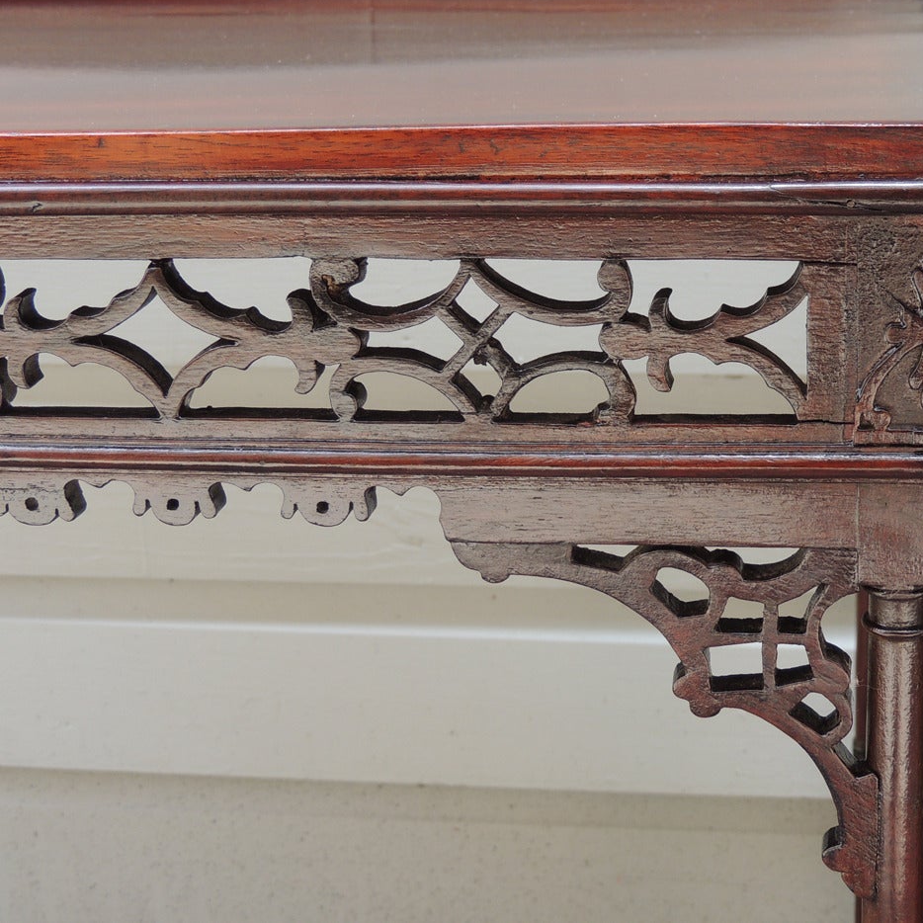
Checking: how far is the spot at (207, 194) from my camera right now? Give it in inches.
It's 24.0 in away.
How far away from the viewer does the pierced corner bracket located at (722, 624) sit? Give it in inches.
It's roughly 26.6 in from the lens.
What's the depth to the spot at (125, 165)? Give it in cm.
The spot at (125, 165) sits about 61.2 cm away.
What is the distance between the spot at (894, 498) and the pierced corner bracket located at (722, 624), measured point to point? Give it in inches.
The distance is about 3.2 in.
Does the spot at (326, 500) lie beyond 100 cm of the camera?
no
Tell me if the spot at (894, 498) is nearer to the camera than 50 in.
yes
